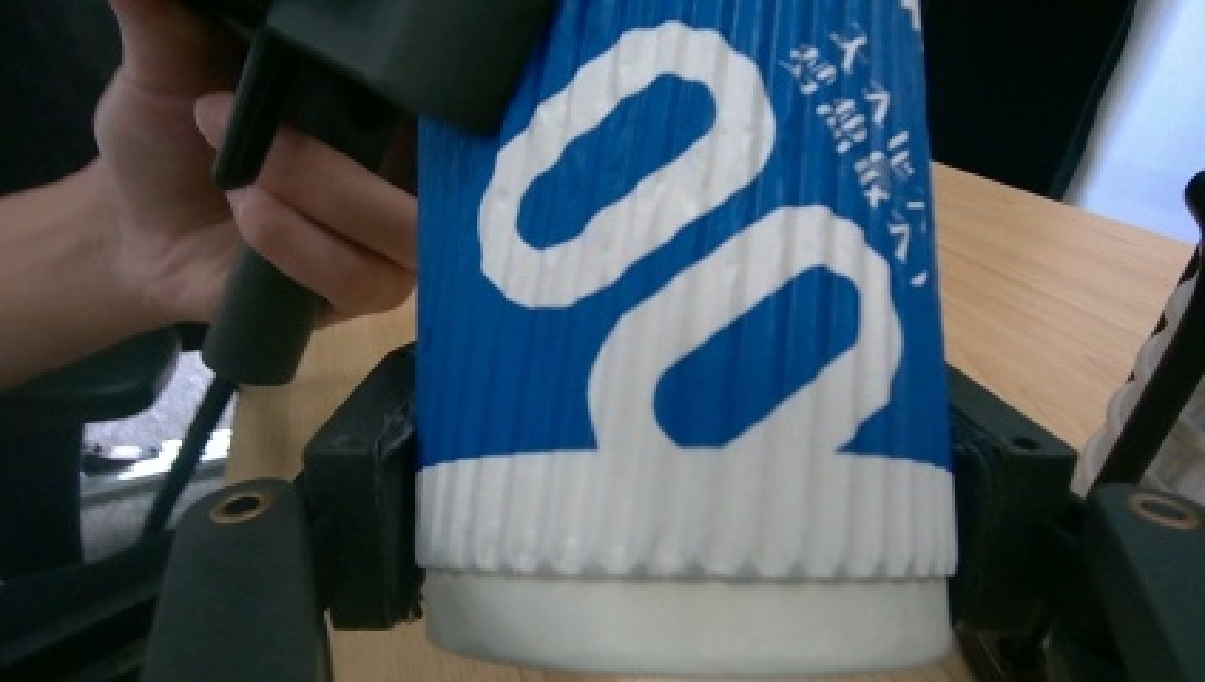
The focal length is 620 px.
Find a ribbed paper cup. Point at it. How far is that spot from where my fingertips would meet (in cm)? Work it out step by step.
Where the fingertips would meet: pixel (650, 376), depth ≈ 11.2 cm
Ribbed paper cup: pixel (689, 484), depth ≈ 5.4 cm
Forward = object depth - fingertip depth = 5.4 - 11.2 = -5.8 cm
Right of the fingertips ≈ -0.1 cm
Down from the fingertips ≈ 0.6 cm
Straight-line distance = sqrt(forward^2 + right^2 + down^2) = sqrt((-5.8)^2 + (-0.1)^2 + 0.6^2) = 5.8 cm
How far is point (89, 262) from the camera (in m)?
0.178
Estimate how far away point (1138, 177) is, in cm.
145.6
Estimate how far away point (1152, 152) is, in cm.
142.3
